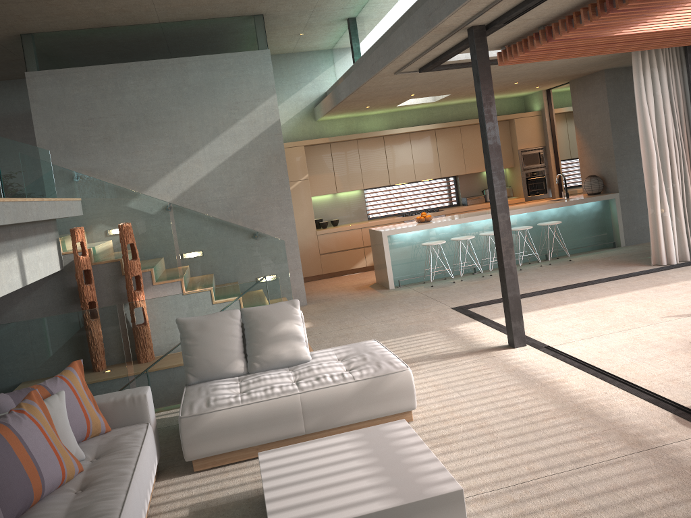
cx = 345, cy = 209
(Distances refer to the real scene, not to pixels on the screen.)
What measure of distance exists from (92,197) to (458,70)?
4.78 m

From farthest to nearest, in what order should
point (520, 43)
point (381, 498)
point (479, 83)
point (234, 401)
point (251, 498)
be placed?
point (520, 43), point (479, 83), point (234, 401), point (251, 498), point (381, 498)

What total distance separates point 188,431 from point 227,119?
5512 mm

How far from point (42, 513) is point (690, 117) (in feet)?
27.9

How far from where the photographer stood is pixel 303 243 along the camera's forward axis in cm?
1088

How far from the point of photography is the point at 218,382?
442 centimetres

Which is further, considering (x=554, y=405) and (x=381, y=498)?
(x=554, y=405)

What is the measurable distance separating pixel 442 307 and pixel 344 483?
467 centimetres

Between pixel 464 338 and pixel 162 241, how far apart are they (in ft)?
12.1

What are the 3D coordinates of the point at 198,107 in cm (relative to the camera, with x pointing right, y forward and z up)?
(-209, 847, 144)

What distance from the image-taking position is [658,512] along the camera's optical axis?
9.13 feet

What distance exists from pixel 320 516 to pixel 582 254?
8.11 m

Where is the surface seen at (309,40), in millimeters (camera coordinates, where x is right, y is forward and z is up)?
(-644, 10636, 3001)

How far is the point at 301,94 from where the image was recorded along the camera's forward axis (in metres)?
11.4

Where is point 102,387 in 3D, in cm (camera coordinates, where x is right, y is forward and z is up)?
(-204, 501, -150)

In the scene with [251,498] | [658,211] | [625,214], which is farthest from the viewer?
[625,214]

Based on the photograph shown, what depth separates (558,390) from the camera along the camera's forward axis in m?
4.36

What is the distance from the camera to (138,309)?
16.6ft

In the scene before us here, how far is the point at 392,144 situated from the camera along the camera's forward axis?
1143 cm

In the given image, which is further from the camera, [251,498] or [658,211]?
[658,211]

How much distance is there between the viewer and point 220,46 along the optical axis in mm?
8541

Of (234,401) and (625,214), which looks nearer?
(234,401)

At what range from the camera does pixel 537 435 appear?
3720mm
